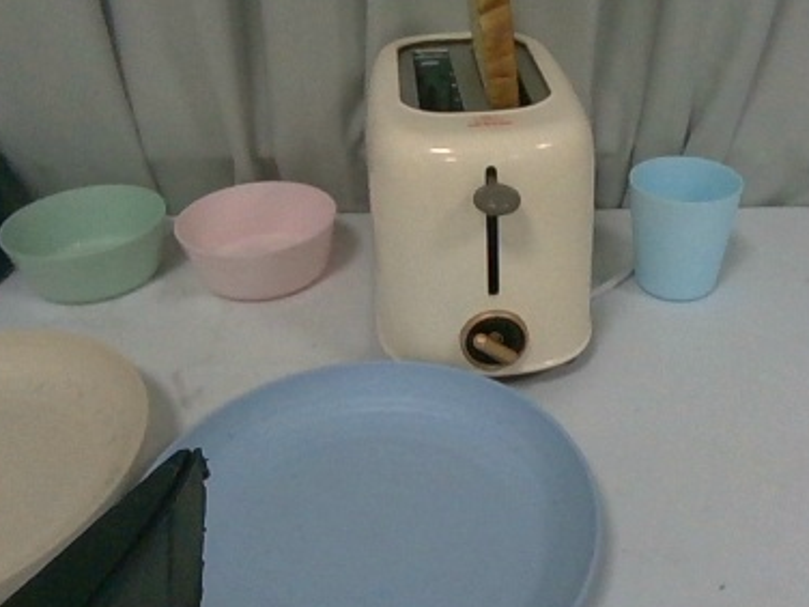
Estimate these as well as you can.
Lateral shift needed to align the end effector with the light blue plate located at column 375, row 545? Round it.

0.05 m to the left

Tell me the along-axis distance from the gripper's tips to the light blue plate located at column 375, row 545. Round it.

roughly 0.21 m

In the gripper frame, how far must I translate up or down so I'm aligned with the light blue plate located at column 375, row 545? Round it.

0.26 m down

